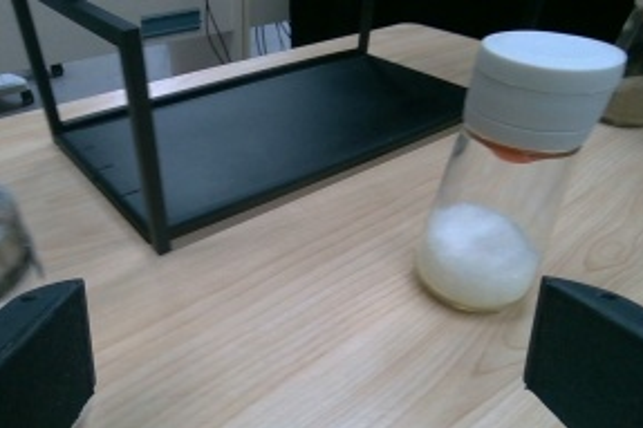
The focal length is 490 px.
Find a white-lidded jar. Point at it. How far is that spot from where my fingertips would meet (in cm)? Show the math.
Where the fingertips would meet: pixel (299, 302), depth ≈ 11.4 cm
White-lidded jar: pixel (545, 75), depth ≈ 18.5 cm
Ahead = object depth − fingertip depth = 18.5 − 11.4 = 7.1 cm
Right of the fingertips ≈ 10.1 cm
Down from the fingertips ≈ -8.2 cm
Total distance = √(ahead² + right² + down²) = √(7.1² + 10.1² + (-8.2)²) = 14.8 cm
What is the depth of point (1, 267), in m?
0.152
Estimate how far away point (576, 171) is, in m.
0.401
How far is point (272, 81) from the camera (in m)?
0.527
